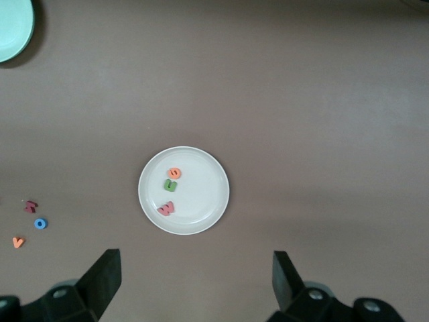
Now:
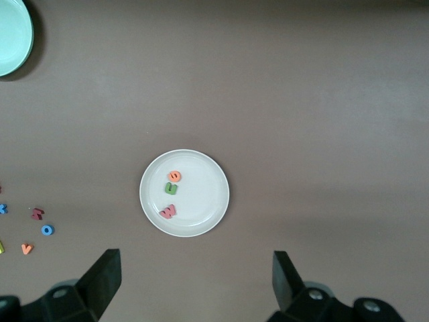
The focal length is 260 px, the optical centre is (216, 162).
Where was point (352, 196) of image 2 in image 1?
[350, 199]
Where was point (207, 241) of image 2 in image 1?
[204, 239]
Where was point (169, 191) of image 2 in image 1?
[169, 188]
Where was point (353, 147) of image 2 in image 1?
[353, 151]
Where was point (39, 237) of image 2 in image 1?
[32, 231]
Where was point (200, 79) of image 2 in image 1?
[205, 76]
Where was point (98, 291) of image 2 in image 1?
on the gripper
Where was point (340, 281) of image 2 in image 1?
[335, 282]
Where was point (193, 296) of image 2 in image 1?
[188, 294]
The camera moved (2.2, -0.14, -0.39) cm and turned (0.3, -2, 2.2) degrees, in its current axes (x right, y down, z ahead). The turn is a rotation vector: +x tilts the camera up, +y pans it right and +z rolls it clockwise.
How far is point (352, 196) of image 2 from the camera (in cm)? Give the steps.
In image 1: (350, 199)
Lens distortion: small
With the camera's turn undone = (350, 199) rotated by (-0.3, 2, -2.2) degrees = (363, 196)
Disparity in x = 363 − 352 = 11 px
Pixels from centre = 363 − 216 = 147 px
Depth = (focal length × move right − pixels from centre × move ahead) / disparity = (260 × 2.2 − 147 × (-0.39)) / 11 = (572 − (-57.33)) / 11 = 629.33 / 11 = 57.2 cm
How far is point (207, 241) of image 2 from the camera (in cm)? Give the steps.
In image 1: (204, 239)
Lens distortion: small
With the camera's turn undone = (204, 239) rotated by (-0.3, 2, -2.2) degrees = (216, 241)
Disparity in x = 216 − 207 = 9 px, too small to triangulate
Estimated depth ≈ 61.0 cm
